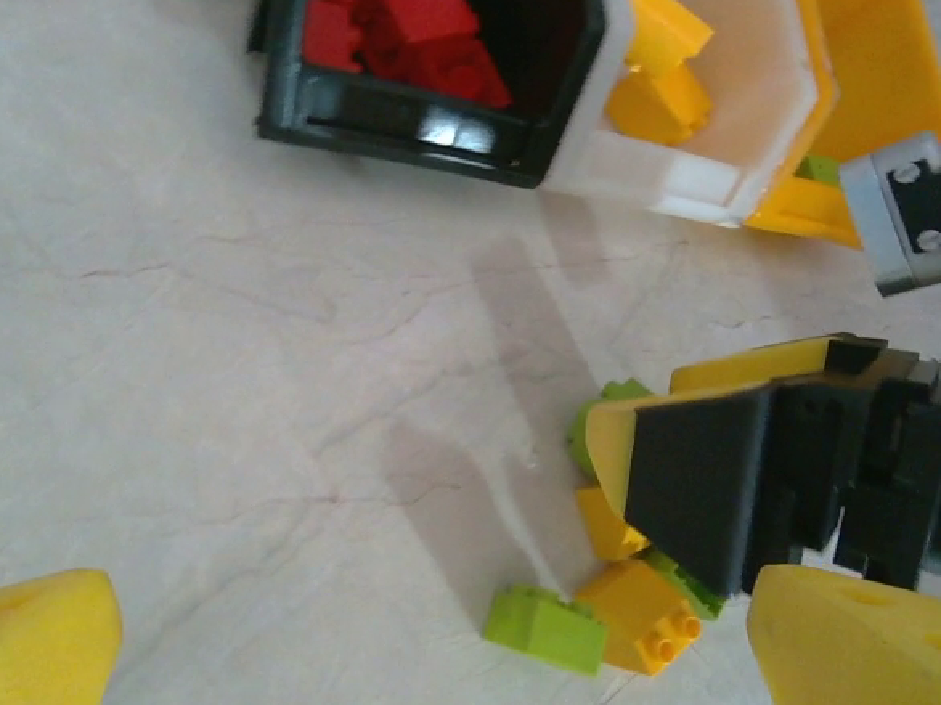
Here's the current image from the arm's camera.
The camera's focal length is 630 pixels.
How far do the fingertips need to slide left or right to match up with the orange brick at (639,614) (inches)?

Right: 3.2 inches

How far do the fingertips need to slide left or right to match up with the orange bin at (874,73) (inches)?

Right: 10.4 inches

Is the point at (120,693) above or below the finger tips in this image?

Below

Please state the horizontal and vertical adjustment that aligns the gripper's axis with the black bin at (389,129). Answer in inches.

Left: 0.6 inches / up: 1.9 inches

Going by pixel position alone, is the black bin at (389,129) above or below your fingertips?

Above

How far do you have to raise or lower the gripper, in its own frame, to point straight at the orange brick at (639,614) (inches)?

Down: 4.8 inches

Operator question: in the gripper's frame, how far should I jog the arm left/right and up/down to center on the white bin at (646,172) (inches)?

Right: 3.9 inches / up: 1.0 inches

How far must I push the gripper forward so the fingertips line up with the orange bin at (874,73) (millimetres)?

338 millimetres

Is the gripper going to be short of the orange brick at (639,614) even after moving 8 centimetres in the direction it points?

Yep

